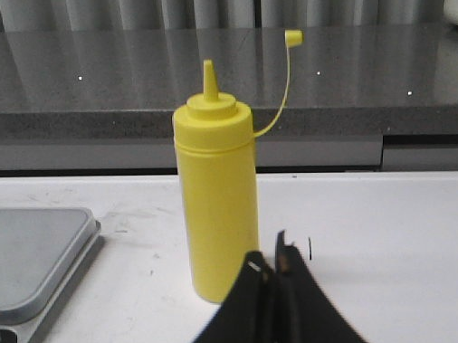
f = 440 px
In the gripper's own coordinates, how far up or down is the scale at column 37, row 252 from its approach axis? 14.7 centimetres down.
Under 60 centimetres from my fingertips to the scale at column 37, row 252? Yes.
